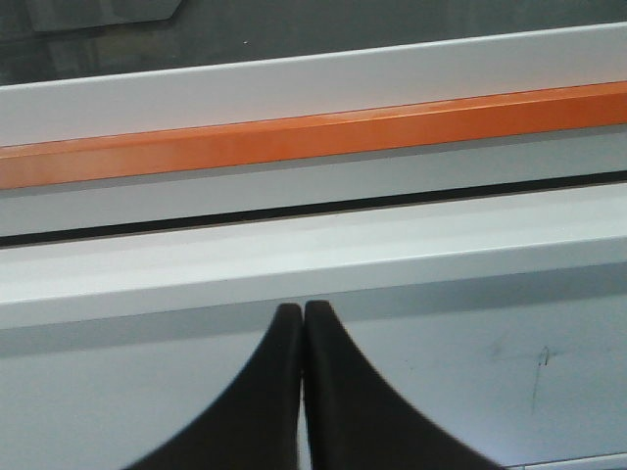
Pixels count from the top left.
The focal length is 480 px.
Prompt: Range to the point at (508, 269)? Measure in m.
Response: Estimated at 0.295 m.

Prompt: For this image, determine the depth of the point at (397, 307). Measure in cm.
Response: It's roughly 31.1 cm from the lens.

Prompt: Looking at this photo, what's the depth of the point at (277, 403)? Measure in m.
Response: Around 0.073 m.

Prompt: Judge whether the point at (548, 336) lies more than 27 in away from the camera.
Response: No.

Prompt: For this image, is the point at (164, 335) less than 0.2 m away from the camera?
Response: No.

